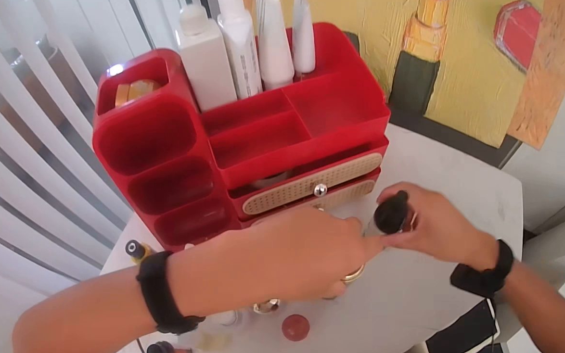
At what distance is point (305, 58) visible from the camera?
398 mm

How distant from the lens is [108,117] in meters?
0.267

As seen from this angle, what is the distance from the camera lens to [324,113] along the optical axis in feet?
1.210

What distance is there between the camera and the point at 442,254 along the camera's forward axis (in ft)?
0.985

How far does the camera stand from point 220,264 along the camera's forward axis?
0.189 metres

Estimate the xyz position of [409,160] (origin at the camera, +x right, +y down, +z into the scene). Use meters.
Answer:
(0.244, -0.035, 0.530)

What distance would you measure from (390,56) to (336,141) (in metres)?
0.492

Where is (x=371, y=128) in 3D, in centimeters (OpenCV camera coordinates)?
(11.4, -6.4, 36.6)

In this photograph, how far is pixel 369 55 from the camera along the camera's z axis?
0.721m

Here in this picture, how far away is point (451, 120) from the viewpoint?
2.306 feet

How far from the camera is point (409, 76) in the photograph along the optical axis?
70.2 centimetres

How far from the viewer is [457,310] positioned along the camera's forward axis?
38.3 cm

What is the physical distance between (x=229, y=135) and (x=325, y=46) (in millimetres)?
197

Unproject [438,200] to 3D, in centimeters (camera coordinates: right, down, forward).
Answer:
(18.8, 2.4, 32.0)

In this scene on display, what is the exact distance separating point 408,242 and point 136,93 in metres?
0.372

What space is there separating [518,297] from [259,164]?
35.8cm

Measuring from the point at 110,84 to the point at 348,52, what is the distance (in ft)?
1.032
